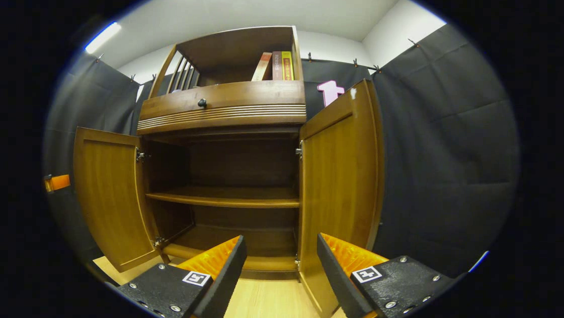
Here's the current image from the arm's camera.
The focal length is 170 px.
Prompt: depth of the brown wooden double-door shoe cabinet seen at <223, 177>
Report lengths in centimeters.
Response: That's 79.2 cm.

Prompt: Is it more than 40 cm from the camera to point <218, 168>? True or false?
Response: true

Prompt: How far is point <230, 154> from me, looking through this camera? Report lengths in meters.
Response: 0.801 m.

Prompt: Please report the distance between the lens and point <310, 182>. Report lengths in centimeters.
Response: Point <310, 182> sits about 37.1 cm away.

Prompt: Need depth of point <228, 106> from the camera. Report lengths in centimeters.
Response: Close to 41.3 cm.

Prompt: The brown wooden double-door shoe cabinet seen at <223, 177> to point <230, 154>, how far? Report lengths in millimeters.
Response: Looks like 141 mm.

